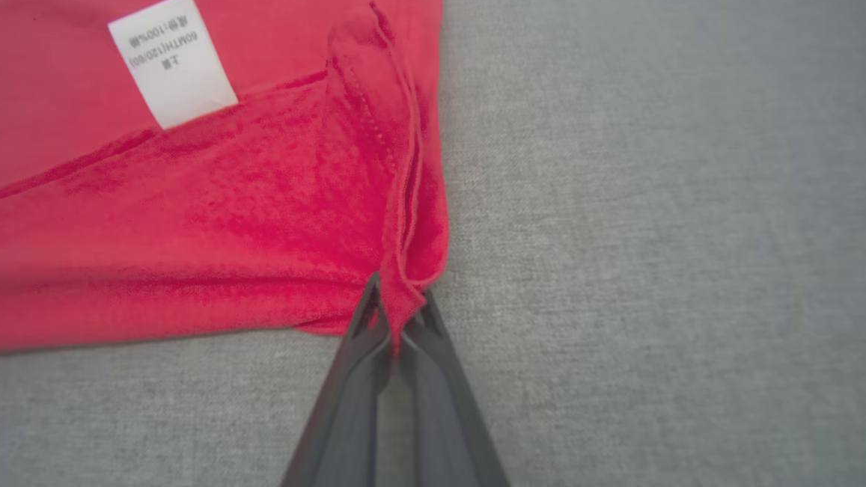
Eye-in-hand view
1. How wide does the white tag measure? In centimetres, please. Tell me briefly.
Probably around 2.4cm.
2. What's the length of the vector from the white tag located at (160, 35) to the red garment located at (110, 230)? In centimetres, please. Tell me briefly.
5.9cm
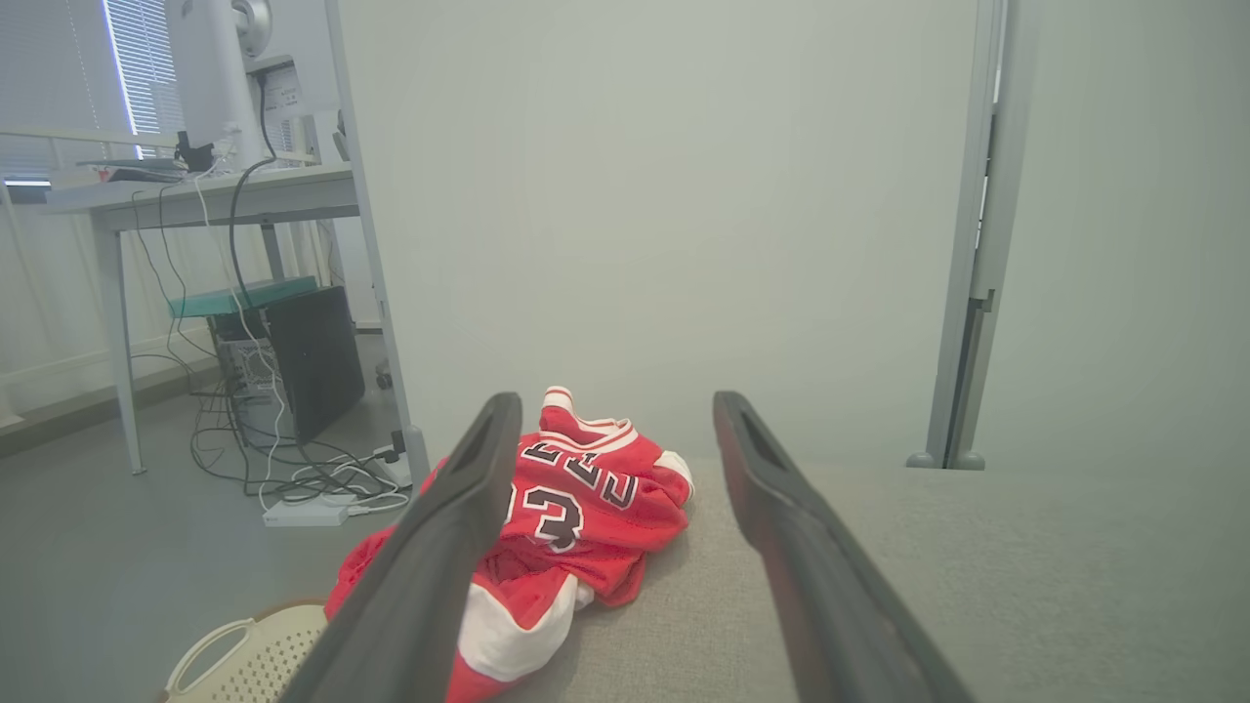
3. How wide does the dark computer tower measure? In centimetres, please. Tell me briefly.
Probably around 48.7cm.
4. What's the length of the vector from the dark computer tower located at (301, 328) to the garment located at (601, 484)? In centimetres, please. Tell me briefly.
165.8cm
